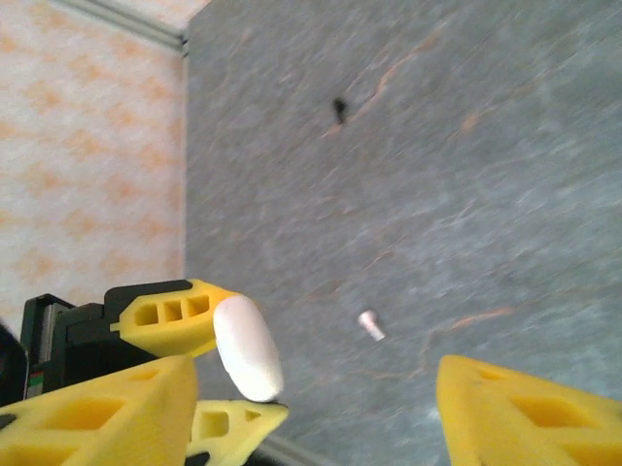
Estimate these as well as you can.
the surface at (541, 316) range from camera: 30 centimeters
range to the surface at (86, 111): 69 centimeters
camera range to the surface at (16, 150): 61 centimeters
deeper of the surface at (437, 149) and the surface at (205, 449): the surface at (437, 149)
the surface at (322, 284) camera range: 46 centimeters
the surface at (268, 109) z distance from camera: 55 centimeters
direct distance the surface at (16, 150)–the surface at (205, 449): 68 centimeters
